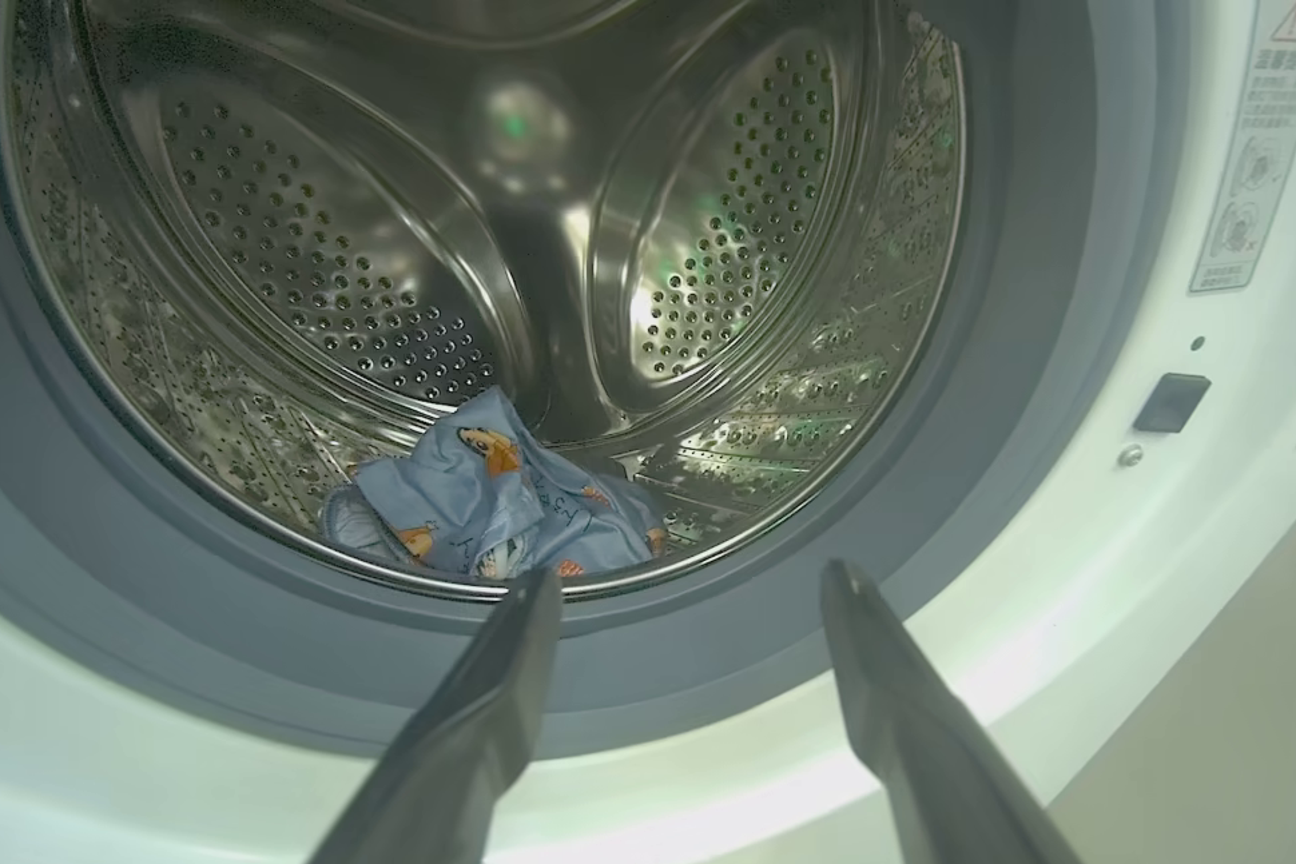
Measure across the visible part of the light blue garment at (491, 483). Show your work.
Physical size ≈ 16.7 cm
Edges: (360, 465), (653, 507)
Size in pixels = sqrt((653 - 360)^2 + (507 - 465)^2) = 296 px
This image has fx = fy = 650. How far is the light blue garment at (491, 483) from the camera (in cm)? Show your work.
Depth = focal length * physical size / size in pixels = 650 * 16.7 / 296 = 36.7 cm
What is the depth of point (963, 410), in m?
0.247
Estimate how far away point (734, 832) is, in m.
0.313
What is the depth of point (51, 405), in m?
0.179
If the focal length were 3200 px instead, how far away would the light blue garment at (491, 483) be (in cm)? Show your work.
Depth = focal length * physical size / size in pixels = 3200 * 16.7 / 296 = 180.5 cm
